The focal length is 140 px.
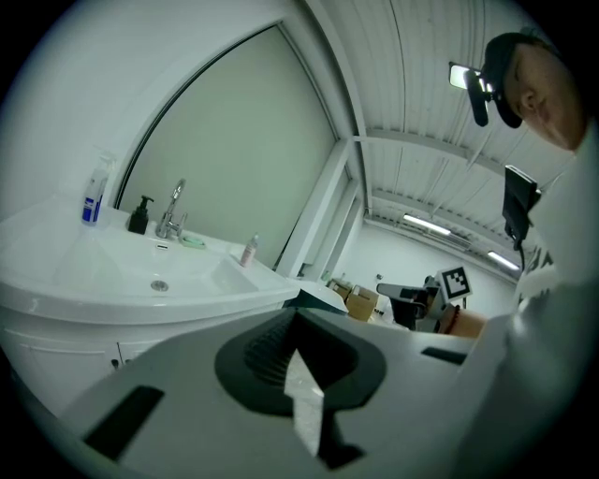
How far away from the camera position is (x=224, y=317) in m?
0.368

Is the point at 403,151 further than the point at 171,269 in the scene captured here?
Yes

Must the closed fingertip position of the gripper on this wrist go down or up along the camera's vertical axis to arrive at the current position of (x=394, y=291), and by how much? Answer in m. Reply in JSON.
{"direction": "down", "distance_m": 0.055}

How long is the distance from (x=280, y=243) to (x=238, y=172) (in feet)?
2.996

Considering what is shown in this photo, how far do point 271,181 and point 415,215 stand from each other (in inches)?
140.27

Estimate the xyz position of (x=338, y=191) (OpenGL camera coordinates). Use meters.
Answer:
(0.708, 0.859, -2.335)

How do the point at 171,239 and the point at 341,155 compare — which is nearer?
the point at 171,239

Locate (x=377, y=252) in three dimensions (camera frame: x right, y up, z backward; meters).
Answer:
(2.370, -0.343, -3.860)

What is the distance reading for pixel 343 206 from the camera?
2.512 meters

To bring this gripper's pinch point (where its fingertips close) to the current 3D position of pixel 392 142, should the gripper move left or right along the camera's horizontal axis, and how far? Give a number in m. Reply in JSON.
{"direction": "right", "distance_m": 1.237}

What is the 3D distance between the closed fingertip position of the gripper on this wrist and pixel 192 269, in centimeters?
59.7

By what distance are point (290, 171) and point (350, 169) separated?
1.539 meters

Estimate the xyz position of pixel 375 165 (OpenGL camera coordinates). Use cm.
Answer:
(144.4, 139.9, -224.1)

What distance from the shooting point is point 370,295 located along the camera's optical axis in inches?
101.30

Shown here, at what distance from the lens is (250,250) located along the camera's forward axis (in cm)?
69.1

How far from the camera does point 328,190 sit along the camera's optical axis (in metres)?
1.661

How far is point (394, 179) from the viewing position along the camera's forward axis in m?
2.324

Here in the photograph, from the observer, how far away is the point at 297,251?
5.401 ft

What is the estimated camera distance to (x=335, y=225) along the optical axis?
2.505m

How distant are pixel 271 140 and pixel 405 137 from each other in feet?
5.614

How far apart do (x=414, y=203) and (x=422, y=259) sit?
1882 mm

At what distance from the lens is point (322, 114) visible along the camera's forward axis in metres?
1.290

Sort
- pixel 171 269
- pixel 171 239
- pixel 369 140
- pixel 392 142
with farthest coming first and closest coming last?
pixel 369 140
pixel 392 142
pixel 171 239
pixel 171 269

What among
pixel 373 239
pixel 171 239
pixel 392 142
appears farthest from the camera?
pixel 373 239

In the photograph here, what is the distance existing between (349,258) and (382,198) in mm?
1987

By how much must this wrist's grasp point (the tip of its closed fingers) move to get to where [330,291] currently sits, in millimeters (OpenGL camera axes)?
(480, -695, -1872)

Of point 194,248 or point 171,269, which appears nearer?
point 171,269
